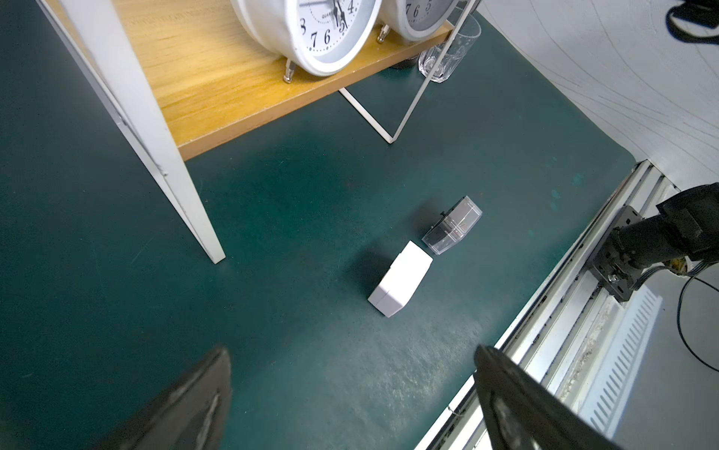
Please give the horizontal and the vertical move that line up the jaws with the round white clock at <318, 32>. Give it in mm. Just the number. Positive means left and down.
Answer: (22, -113)
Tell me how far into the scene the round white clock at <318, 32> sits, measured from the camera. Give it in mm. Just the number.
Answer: 149
